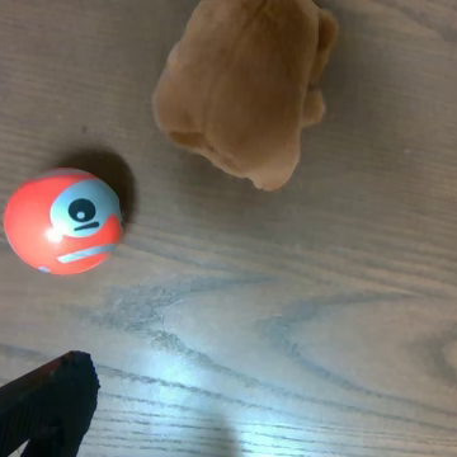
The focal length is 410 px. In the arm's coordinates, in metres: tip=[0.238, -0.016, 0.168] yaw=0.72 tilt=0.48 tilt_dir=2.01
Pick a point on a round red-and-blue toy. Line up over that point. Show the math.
Round red-and-blue toy: pixel (62, 220)
Going straight down, the gripper lands at: (244, 281)
Gap right in the image ≈ -0.095 m
Gap up in the image ≈ 0.038 m
Image right, in the arm's axes = (cos(yaw), sin(yaw)) = (cos(0.72), sin(0.72)) = (0.752, 0.659)
Image up, in the arm's axes = (-sin(yaw), cos(yaw)) = (-0.659, 0.752)
Move = gap right * image right + gap up * image up = -0.095 * (0.752, 0.659) + 0.038 * (-0.659, 0.752) = (-0.096, -0.034) m
New position = tip + move = (0.238, -0.016) + (-0.096, -0.034) = (0.142, -0.050) m
Distance to move = sqrt((-0.096)^2 + (-0.034)^2) = 0.102 m
Lined up already (within 0.02 m)? 0.102 >= 0.02, so no
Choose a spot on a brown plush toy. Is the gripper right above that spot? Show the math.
Brown plush toy: pixel (238, 99)
Going straight down, the gripper lands at: (244, 281)
Gap right in the image ≈ -0.008 m
Gap up in the image ≈ 0.097 m
Image right, in the arm's axes = (cos(yaw), sin(yaw)) = (cos(0.72), sin(0.72)) = (0.752, 0.659)
Image up, in the arm's axes = (-sin(yaw), cos(yaw)) = (-0.659, 0.752)
Move = gap right * image right + gap up * image up = -0.008 * (0.752, 0.659) + 0.097 * (-0.659, 0.752) = (-0.070, 0.068) m
New position = tip + move = (0.238, -0.016) + (-0.070, 0.068) = (0.168, 0.052) m
Distance to move = sqrt((-0.070)^2 + 0.068^2) = 0.098 m
Lined up (within 0.02 m)? 0.098 >= 0.02, so no
